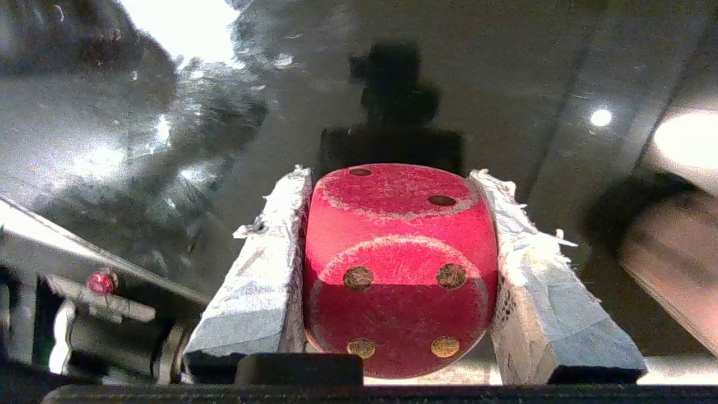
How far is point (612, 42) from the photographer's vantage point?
158 mm

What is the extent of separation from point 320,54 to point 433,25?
0.05 metres

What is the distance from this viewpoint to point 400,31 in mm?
165

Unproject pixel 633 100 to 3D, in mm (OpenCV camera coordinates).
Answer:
(124, -47, 162)

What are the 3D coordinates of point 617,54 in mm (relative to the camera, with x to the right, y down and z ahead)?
(116, -67, 159)

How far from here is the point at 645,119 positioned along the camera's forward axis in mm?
164

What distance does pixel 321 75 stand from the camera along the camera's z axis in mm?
169

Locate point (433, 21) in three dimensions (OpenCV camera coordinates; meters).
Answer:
(0.035, -0.085, 0.167)

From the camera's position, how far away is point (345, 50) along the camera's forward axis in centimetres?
16.9

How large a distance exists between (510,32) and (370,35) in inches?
2.47

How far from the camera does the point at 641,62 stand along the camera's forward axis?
0.523ft

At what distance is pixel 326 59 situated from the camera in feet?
0.56

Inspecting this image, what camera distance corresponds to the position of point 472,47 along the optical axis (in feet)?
0.53

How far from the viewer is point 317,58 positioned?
0.556 ft
